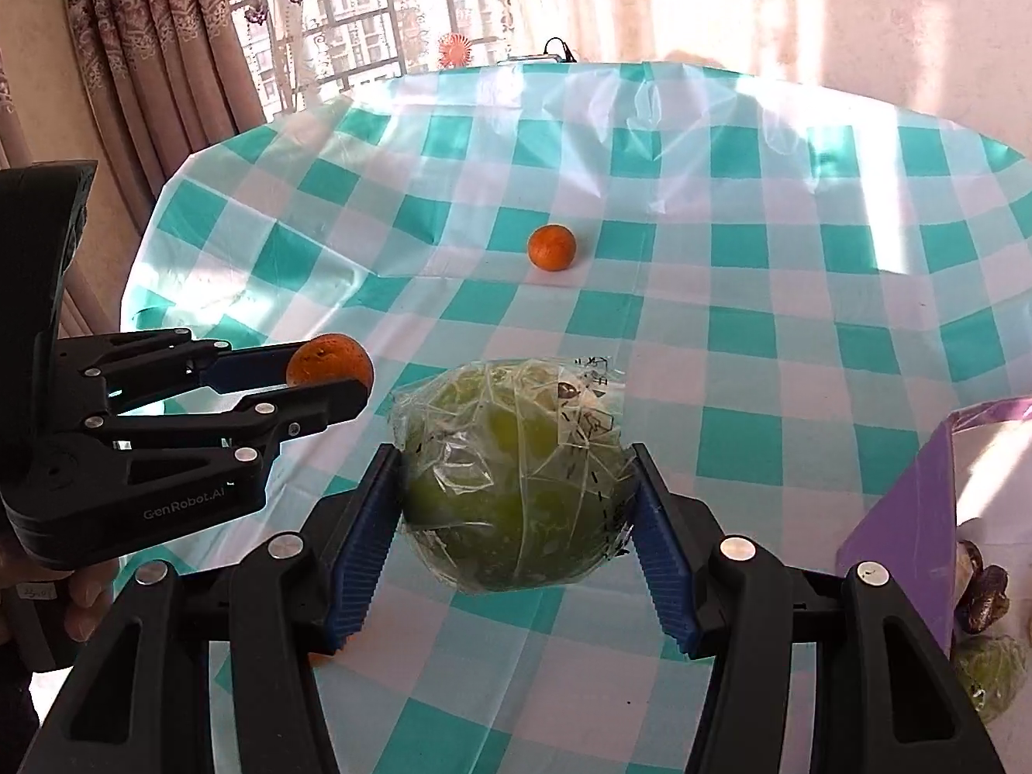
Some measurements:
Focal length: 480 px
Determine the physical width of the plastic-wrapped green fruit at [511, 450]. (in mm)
Roughly 49 mm.

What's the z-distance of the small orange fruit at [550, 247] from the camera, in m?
The depth is 0.424 m.

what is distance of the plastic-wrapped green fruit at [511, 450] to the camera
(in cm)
Estimated at 9.3 cm.

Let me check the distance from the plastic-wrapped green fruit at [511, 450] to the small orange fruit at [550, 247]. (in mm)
Looks like 348 mm.

